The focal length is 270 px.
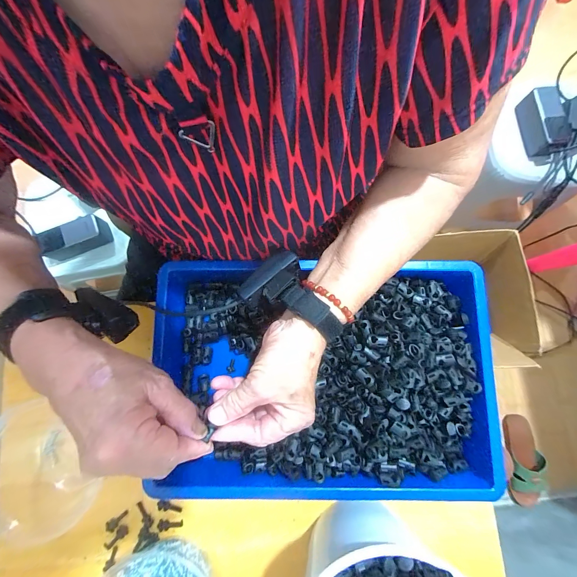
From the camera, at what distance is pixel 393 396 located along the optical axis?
28.1cm

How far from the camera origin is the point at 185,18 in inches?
4.81

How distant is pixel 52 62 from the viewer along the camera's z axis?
145 millimetres

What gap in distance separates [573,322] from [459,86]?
1.036 metres

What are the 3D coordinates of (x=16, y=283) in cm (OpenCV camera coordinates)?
(-23.5, -0.4, 23.7)

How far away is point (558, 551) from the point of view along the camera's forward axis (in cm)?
62.2

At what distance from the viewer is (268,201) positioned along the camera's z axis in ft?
0.729

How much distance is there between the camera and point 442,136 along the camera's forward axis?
0.657 ft

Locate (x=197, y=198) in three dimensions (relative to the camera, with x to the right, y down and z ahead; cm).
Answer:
(-7.9, -7.9, 23.9)

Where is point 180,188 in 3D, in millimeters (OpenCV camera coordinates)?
(-88, -81, 224)

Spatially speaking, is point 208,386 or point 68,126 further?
point 208,386

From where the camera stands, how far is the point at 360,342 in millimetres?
308

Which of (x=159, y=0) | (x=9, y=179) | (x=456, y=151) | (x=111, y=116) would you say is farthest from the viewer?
(x=9, y=179)

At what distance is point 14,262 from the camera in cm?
25.0

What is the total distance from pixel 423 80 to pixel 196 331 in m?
0.328

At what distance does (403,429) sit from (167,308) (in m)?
0.280

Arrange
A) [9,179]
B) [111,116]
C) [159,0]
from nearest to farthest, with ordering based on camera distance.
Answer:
1. [159,0]
2. [111,116]
3. [9,179]

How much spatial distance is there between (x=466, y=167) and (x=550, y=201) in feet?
2.009

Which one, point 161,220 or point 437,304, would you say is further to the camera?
point 437,304

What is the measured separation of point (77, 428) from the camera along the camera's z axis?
7.62 inches

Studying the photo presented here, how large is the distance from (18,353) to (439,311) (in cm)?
40.6

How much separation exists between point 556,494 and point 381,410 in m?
0.939

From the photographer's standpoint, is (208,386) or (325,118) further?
(208,386)
